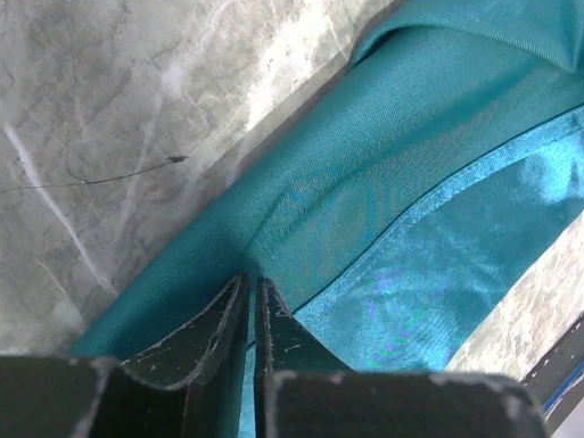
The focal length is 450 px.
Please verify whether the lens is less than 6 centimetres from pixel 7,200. nope
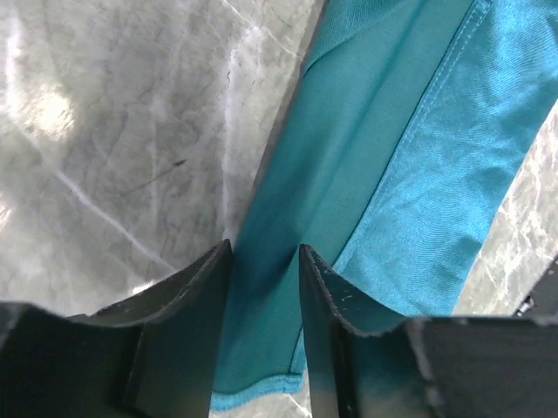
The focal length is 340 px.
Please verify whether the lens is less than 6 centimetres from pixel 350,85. nope
